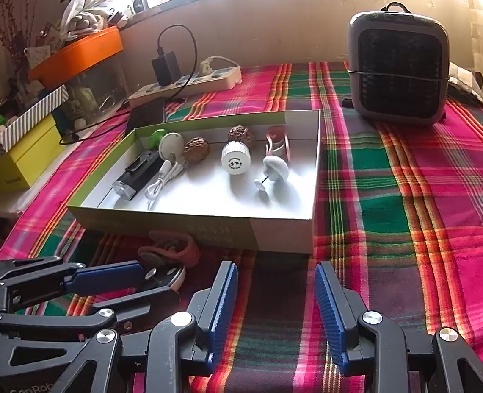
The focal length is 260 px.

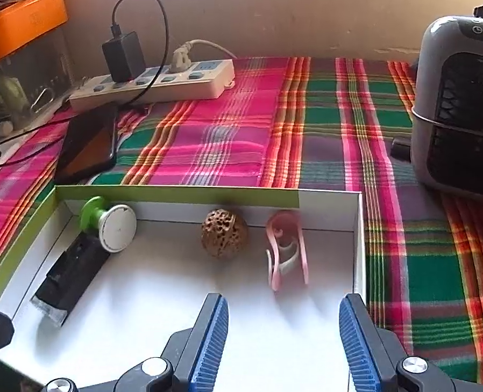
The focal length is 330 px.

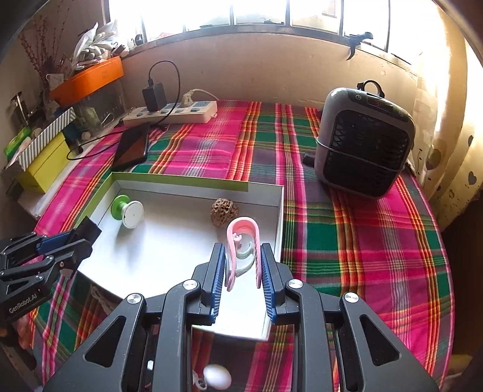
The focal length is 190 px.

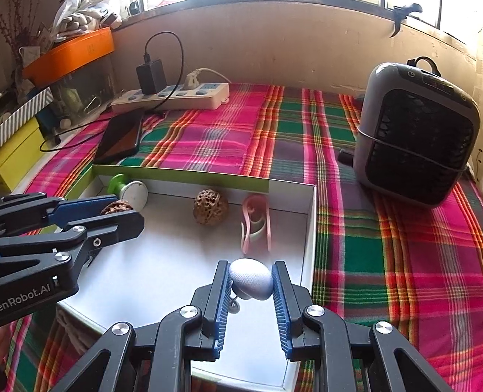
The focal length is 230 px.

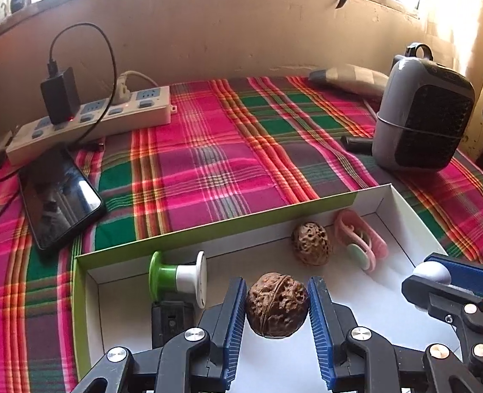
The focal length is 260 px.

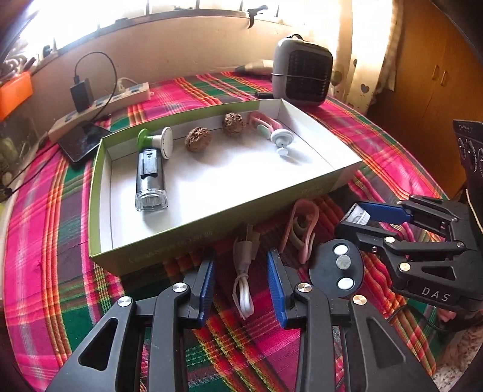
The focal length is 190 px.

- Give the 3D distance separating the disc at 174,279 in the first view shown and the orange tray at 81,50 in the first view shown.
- About 585 millimeters.
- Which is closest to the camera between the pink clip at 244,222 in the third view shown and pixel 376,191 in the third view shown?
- The pink clip at 244,222 in the third view shown.
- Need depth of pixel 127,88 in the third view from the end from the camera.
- About 533 millimeters.
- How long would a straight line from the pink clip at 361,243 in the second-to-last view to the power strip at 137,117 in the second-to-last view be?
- About 281 millimeters.
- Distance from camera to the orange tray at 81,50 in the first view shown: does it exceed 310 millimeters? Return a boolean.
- True
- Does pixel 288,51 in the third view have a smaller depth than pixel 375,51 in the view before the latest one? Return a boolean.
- True
